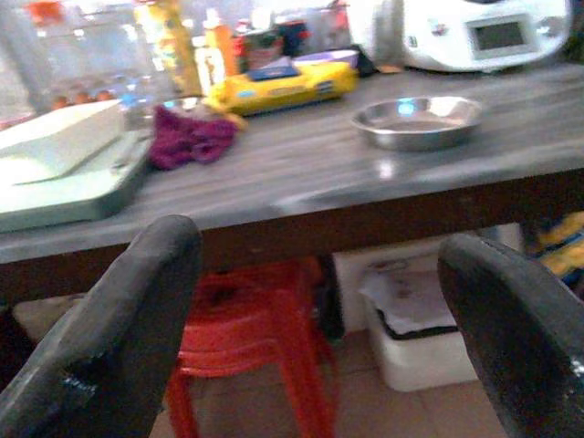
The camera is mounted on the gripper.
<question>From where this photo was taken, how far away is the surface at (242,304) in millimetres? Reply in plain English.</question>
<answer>In camera coordinates, the surface at (242,304) has a depth of 602 mm.</answer>
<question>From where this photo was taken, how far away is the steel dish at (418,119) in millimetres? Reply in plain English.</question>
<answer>In camera coordinates, the steel dish at (418,119) has a depth of 461 mm.</answer>
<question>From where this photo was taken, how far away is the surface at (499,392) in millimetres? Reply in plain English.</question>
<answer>In camera coordinates, the surface at (499,392) has a depth of 74 mm.</answer>
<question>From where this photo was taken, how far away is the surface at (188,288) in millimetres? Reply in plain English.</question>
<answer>In camera coordinates, the surface at (188,288) has a depth of 91 mm.</answer>
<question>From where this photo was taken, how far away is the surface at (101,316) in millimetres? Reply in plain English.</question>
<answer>In camera coordinates, the surface at (101,316) has a depth of 60 mm.</answer>
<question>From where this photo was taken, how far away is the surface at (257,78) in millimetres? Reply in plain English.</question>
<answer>In camera coordinates, the surface at (257,78) has a depth of 628 mm.</answer>
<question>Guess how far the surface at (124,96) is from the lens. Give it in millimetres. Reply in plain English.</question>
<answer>The estimated depth of the surface at (124,96) from the camera is 813 mm.</answer>
